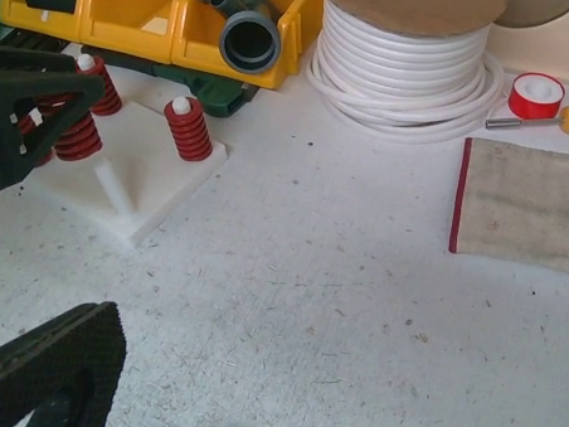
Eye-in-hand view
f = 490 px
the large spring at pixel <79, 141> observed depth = 325 mm
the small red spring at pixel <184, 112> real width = 27 mm
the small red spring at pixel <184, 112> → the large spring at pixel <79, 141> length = 89 mm
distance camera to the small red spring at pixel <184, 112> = 396 mm
